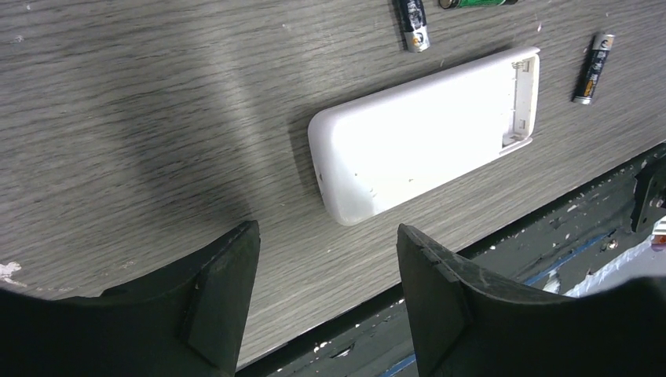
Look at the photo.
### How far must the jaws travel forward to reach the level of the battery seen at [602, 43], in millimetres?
Roughly 118 millimetres

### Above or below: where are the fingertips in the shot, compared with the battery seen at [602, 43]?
Below

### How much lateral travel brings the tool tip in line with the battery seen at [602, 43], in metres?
0.169 metres to the right

